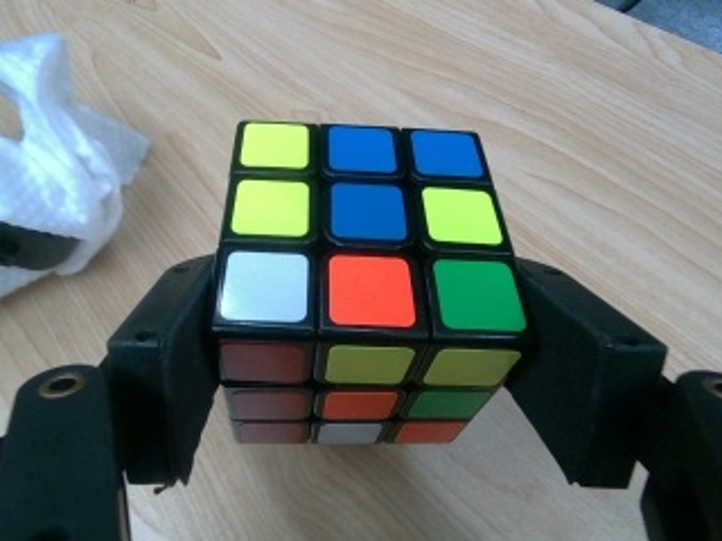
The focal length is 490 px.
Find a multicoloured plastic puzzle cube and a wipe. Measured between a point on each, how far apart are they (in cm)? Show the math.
Multicoloured plastic puzzle cube: at (368, 321), depth: about 7.5 cm
Wipe: at (43, 181), depth: about 15.7 cm
Gap across the image: about 10.1 cm
Depth gap = 15.7 - 7.5 = 8.2 cm
Total distance = sqrt(gap across the image^2 + depth gap^2) = sqrt(10.1^2 + 8.2^2) = 13.0 cm
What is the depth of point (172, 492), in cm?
15.2
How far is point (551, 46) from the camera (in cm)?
26.8
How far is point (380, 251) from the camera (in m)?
0.08
